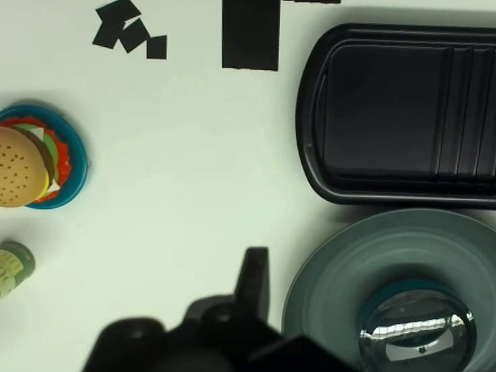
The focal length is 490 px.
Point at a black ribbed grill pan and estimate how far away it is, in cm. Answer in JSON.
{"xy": [450, 118], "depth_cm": 44.3}
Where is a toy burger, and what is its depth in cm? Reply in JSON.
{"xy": [9, 165], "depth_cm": 40.7}
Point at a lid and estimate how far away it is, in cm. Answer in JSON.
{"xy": [416, 317], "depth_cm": 46.5}
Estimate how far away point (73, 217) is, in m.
0.487
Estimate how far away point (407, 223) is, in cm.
46.2
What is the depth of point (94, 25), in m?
0.434
